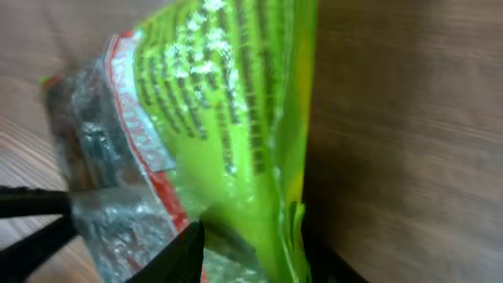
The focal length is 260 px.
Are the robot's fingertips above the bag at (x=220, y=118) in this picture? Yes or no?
No.

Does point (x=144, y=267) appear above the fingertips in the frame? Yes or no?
No.

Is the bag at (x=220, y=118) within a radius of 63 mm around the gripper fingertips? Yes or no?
Yes.

